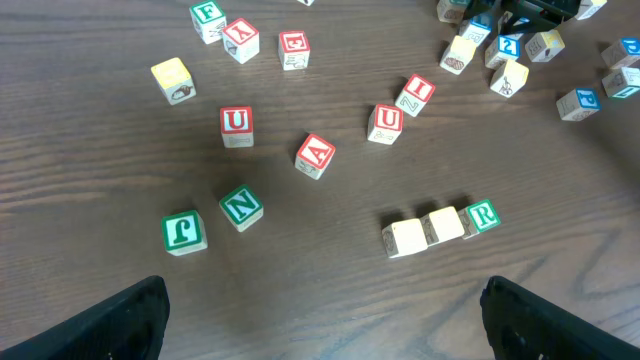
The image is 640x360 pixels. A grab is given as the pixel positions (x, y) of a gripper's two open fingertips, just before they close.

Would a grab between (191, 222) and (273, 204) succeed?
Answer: No

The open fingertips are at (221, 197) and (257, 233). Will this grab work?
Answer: Yes

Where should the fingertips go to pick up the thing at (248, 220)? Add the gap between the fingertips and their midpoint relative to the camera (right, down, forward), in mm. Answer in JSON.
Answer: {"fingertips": [[219, 229], [264, 195]], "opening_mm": 52, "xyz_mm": [-75, 29, 308]}

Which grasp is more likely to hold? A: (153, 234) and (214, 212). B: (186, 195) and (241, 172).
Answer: A

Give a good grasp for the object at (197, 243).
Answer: [[157, 243], [217, 229]]

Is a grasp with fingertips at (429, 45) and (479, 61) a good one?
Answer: Yes

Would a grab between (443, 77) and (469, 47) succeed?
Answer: Yes

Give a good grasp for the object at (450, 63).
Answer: [[434, 51], [472, 67]]

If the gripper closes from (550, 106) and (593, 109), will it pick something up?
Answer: Yes

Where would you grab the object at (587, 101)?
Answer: [[565, 85], [584, 132]]

